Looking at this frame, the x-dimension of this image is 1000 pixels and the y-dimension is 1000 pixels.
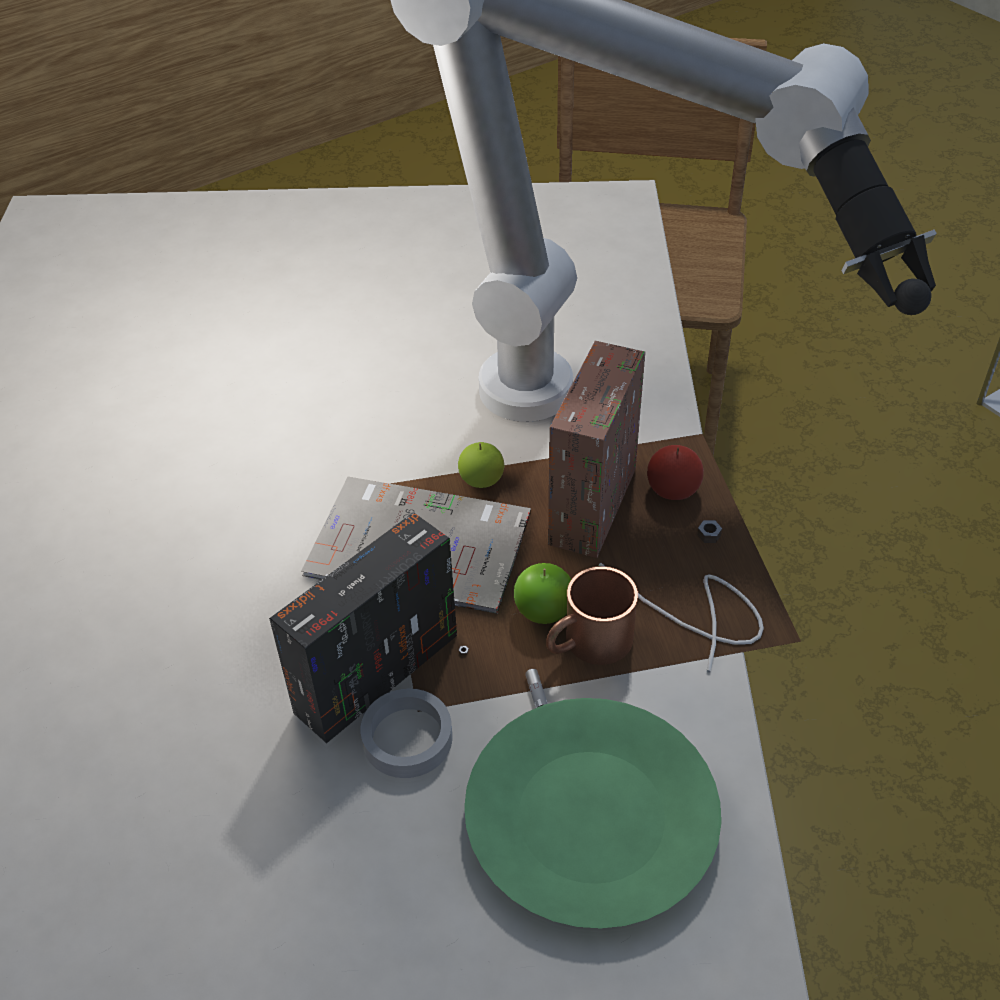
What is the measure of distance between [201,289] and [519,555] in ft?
2.46

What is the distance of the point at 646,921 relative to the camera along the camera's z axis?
3.818ft

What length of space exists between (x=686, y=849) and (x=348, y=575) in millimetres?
440

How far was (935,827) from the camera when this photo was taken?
7.018 feet

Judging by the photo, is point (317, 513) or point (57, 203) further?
point (57, 203)

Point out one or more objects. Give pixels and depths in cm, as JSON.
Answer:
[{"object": "mug", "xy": [600, 602], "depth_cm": 141.3}, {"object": "book", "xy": [459, 517], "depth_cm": 152.7}]

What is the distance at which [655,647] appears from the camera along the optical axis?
54.75 inches

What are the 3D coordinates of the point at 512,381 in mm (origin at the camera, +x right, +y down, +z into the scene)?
(17, -162, 1649)

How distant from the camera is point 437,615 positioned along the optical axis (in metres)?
1.35

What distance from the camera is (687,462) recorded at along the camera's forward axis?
1511mm

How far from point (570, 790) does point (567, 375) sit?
0.63 metres

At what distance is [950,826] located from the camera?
2140 mm

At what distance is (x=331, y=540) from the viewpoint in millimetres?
1504

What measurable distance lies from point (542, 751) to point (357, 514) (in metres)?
0.42

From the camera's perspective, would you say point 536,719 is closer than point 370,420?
Yes

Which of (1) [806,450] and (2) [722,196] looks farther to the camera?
(2) [722,196]

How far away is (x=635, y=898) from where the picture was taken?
1166mm

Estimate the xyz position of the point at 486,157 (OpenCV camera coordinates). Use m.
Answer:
(-0.016, -0.404, 1.420)
